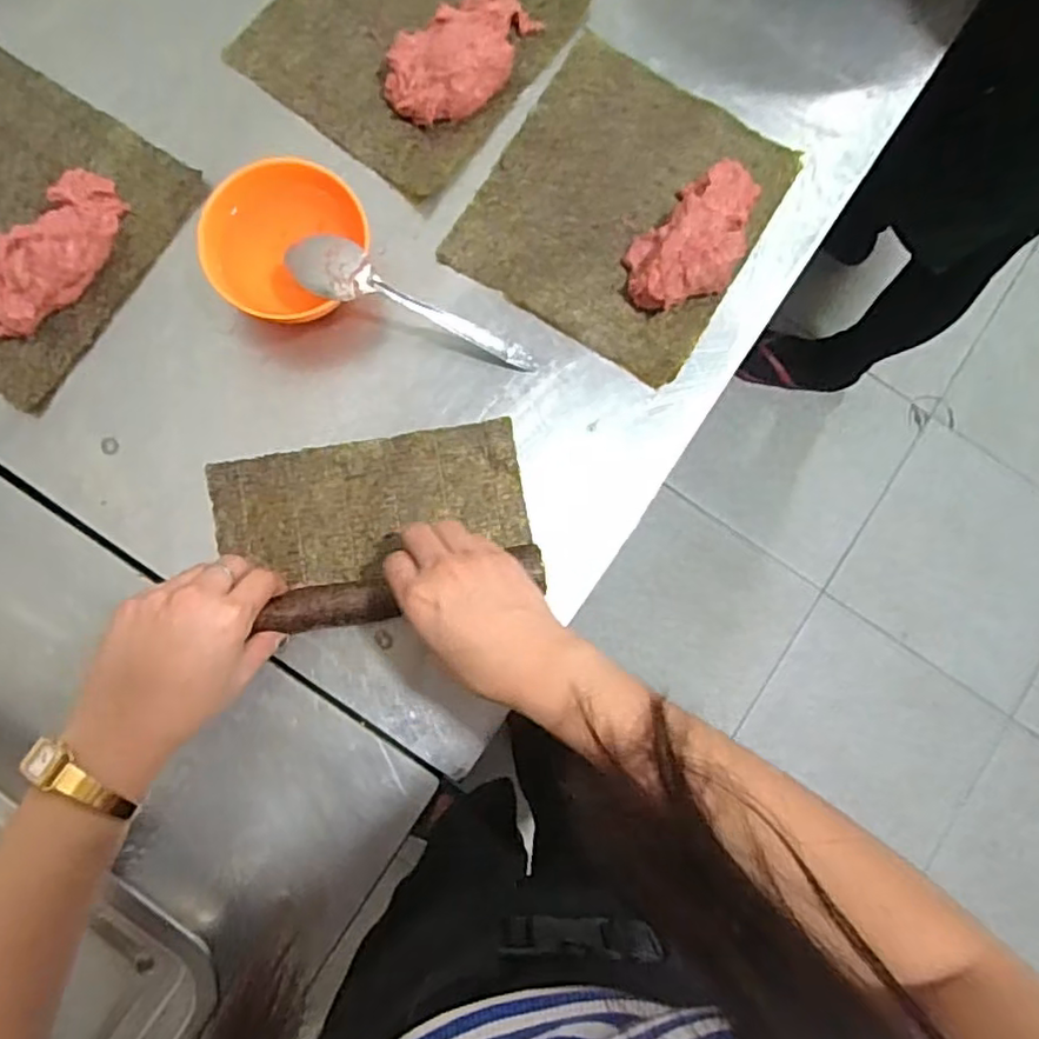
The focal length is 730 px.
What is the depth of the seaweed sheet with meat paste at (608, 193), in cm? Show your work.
Opposite edges: (685, 90), (545, 324)
Physical size across the line of sight ~ 18.9 cm
Size in pixels = sqrt((685 - 545)**2 + (324 - 90)**2) = 273 px
Depth = focal length * physical size / size in pixels = 730 * 18.9 / 273 = 50.5 cm
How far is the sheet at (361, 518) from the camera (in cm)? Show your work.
Opposite edges: (220, 550), (525, 501)
Physical size across the line of sight ~ 19.9 cm
Size in pixels = sqrt((525 - 220)**2 + (550 - 501)**2) = 309 px
Depth = focal length * physical size / size in pixels = 730 * 19.9 / 309 = 47.0 cm
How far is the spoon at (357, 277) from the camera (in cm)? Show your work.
Opposite edges: (284, 263), (531, 357)
Physical size across the line of sight ~ 17.4 cm
Size in pixels = sqrt((531 - 284)**2 + (357 - 263)**2) = 264 px
Depth = focal length * physical size / size in pixels = 730 * 17.4 / 264 = 48.1 cm
